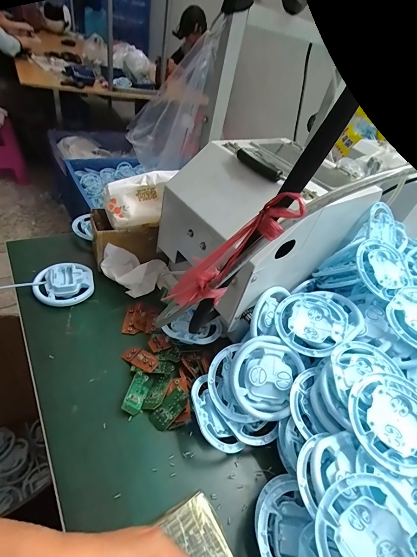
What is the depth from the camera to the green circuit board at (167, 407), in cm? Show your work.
Edges: (185, 392), (154, 427)
Physical size across the line of sight ~ 6.5 cm
Size in the image = sqrt((185 - 154)**2 + (427 - 392)**2) = 47 px
Focal length ~ 290 px
Depth = focal length * physical size / size in the image = 290 * 6.5 / 47 = 40.1 cm
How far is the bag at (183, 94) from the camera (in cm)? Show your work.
Edges: (226, 18), (127, 140)
Physical size across the line of sight ~ 33.9 cm
Size in the image = sqrt((226 - 127)**2 + (140 - 18)**2) = 157 px
Depth = focal length * physical size / size in the image = 290 * 33.9 / 157 = 62.6 cm
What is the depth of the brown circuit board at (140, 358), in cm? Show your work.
Edges: (125, 351), (156, 367)
Physical size across the line of sight ~ 5.6 cm
Size in the image = sqrt((156 - 125)**2 + (367 - 351)**2) = 35 px
Depth = focal length * physical size / size in the image = 290 * 5.6 / 35 = 46.4 cm
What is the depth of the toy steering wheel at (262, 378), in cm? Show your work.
Edges: (267, 336), (267, 421)
Physical size across the line of sight ~ 11.9 cm
Size in the image = 421 - 336 = 85 px
Depth = focal length * physical size / size in the image = 290 * 11.9 / 85 = 40.6 cm
